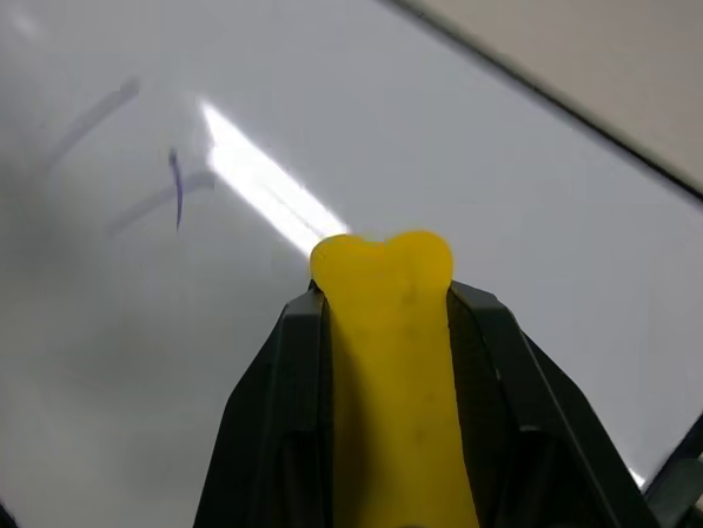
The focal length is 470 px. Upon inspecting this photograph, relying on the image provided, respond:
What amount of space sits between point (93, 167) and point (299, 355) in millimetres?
120

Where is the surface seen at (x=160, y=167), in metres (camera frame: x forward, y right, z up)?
(0.150, -0.063, 0.032)

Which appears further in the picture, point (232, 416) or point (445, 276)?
point (445, 276)

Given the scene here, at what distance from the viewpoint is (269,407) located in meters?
0.065

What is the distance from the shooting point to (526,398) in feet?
0.214

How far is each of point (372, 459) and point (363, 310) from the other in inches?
1.10

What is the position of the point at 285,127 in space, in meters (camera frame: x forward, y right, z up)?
(0.151, -0.022, 0.045)

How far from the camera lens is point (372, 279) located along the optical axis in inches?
3.76

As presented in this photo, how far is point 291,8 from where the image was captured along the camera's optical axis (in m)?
0.160

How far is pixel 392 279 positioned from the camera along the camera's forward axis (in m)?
0.096

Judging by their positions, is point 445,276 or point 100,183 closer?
point 445,276

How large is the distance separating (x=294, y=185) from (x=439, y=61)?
6.4 centimetres

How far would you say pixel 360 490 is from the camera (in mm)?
85

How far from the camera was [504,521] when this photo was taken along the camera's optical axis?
2.71 inches

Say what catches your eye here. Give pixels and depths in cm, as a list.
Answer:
- cross (174, 190): 14.9 cm

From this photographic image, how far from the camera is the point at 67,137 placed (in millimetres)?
154

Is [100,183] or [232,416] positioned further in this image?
[100,183]

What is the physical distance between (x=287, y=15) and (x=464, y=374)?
13.8 centimetres
